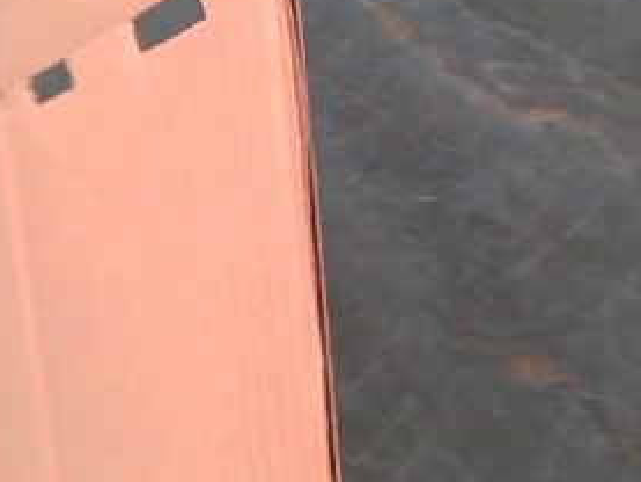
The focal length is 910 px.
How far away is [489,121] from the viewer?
389 mm

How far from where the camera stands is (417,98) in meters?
0.394

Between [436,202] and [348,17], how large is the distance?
3.88 inches

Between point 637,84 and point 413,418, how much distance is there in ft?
0.590

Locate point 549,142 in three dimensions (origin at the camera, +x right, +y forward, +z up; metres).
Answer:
(0.098, 0.384, 0.042)

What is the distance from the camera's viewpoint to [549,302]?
0.357 m

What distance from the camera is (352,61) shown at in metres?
0.402

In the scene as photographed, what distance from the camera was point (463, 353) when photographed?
34.9cm

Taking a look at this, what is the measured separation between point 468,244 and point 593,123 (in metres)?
0.080

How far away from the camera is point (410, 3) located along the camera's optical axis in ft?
1.355

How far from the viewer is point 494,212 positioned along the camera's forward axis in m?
0.372

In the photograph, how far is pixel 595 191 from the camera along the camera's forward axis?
1.231 feet

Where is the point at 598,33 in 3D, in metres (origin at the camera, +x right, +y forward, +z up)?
(0.125, 0.405, 0.093)

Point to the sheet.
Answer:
(114,351)

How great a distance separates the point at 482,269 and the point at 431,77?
3.61 inches
